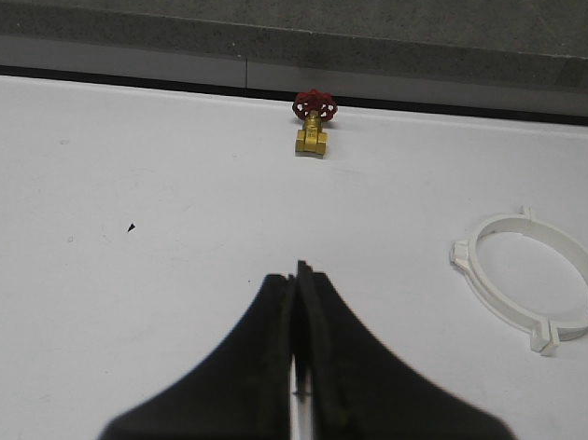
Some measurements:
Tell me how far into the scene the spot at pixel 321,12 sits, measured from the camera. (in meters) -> 0.538 m
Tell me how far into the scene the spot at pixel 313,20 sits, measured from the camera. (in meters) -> 0.524 m
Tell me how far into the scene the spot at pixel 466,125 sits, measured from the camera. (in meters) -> 0.572 m
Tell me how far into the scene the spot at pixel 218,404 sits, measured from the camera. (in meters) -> 0.065 m
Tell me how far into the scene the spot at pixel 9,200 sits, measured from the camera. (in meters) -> 0.434 m
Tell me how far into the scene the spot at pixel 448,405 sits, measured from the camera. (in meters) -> 0.066 m
